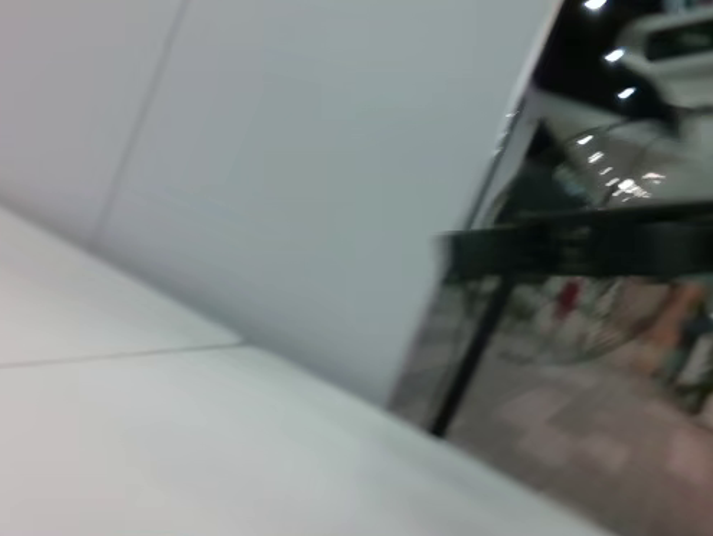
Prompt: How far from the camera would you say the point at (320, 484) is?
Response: 0.599 metres

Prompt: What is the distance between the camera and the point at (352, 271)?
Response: 0.893 metres

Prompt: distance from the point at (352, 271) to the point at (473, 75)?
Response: 0.229 metres

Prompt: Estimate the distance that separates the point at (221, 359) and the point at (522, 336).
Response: 4.263 metres

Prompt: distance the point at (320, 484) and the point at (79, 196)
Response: 0.534 metres

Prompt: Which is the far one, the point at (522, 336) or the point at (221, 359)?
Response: the point at (522, 336)

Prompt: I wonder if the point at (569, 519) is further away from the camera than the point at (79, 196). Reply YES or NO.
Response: NO

